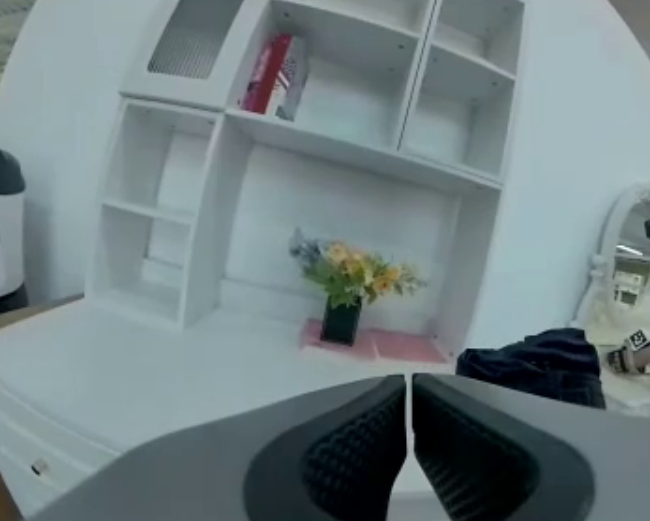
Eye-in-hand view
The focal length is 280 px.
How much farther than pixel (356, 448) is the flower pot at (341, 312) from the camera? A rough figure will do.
64 cm
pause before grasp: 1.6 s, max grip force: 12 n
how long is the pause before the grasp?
the pause before the grasp is 1.6 s.
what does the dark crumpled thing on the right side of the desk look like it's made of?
it looks like it's made of dark blue fabric.
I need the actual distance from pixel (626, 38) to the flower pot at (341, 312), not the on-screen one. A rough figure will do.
203 cm
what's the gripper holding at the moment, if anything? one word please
nothing
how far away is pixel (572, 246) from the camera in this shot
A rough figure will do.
86 cm
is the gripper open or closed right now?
almost fully closed
